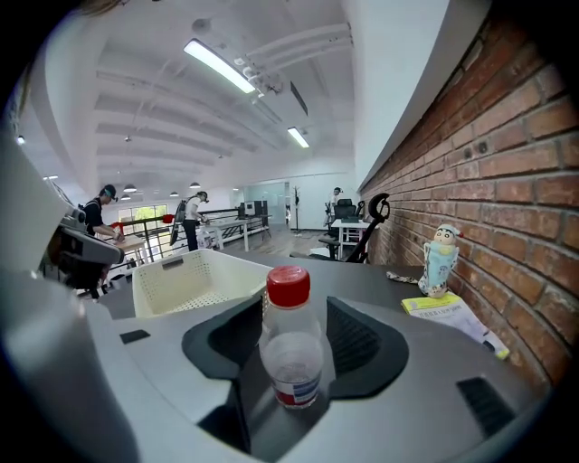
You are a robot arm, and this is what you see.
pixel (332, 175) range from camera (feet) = 14.9
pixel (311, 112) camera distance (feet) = 8.4
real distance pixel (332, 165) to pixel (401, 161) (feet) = 13.7
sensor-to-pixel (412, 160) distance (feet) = 2.0
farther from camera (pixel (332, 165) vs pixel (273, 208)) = pixel (273, 208)
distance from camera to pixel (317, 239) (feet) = 13.3
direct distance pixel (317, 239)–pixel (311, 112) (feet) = 11.0
